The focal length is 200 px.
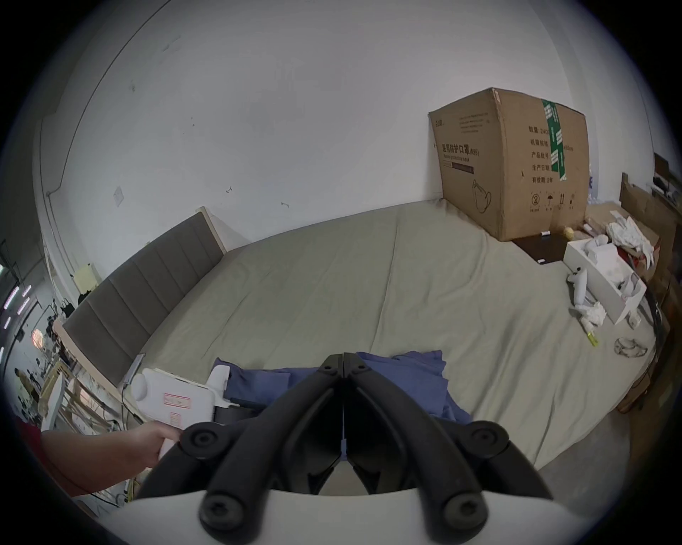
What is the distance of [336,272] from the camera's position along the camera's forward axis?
64.7cm

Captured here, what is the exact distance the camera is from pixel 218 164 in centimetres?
100.2

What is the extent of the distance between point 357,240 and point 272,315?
1.459 feet

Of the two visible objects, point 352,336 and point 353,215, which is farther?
point 353,215

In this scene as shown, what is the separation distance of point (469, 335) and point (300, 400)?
14.96 inches

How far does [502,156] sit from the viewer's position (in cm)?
39.9

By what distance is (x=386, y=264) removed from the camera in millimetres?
606

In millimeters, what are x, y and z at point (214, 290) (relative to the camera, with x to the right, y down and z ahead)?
(-587, 80, 818)

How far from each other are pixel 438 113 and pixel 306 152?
721mm

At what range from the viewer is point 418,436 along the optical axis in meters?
0.044

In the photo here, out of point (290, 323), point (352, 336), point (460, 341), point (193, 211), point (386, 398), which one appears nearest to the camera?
point (386, 398)

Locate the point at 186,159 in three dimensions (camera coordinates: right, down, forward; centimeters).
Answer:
(-105.3, -77.5, 96.2)

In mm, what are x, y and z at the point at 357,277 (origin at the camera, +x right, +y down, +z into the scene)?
(50, 13, 591)

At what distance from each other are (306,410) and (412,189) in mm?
1187

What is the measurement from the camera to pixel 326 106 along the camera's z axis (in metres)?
0.818

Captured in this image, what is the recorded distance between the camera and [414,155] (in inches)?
36.65

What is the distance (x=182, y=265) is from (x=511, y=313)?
1.412m

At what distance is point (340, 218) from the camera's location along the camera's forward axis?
1120 mm

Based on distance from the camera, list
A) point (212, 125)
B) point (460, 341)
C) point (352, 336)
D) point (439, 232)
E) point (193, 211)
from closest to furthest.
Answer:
1. point (460, 341)
2. point (352, 336)
3. point (439, 232)
4. point (212, 125)
5. point (193, 211)

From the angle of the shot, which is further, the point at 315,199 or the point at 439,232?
the point at 315,199

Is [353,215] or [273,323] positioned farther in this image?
[353,215]

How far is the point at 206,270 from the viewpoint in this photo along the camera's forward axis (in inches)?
43.48

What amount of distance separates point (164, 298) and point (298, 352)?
89.1 centimetres
